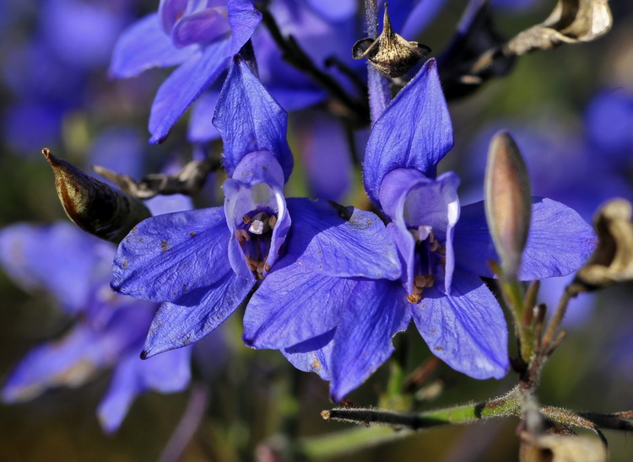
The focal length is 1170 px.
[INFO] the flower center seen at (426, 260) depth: 107 mm
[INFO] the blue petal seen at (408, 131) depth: 105 mm
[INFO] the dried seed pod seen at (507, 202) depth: 94 mm
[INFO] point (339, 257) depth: 103 mm
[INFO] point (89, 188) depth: 108 mm
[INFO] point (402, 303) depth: 106 mm
